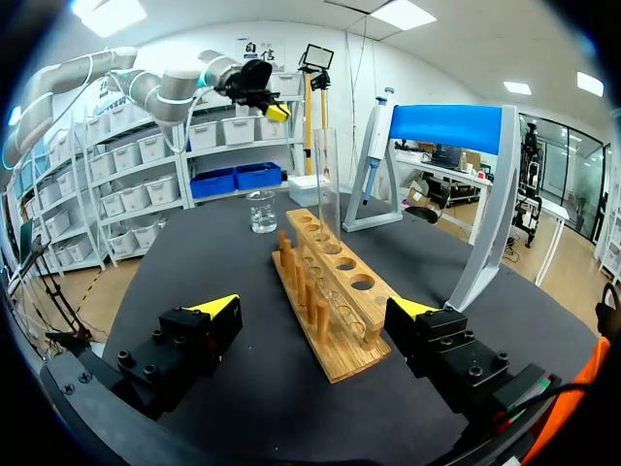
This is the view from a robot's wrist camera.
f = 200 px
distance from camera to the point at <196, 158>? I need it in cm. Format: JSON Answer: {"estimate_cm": 192.8}
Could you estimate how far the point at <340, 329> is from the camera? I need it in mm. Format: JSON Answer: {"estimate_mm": 201}
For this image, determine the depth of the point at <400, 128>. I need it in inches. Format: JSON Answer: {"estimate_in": 12.0}
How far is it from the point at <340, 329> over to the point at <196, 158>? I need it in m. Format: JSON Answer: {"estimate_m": 2.361}
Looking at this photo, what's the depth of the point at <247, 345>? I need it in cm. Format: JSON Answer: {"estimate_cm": 19.5}
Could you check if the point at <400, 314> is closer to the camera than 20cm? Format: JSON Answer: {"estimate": true}
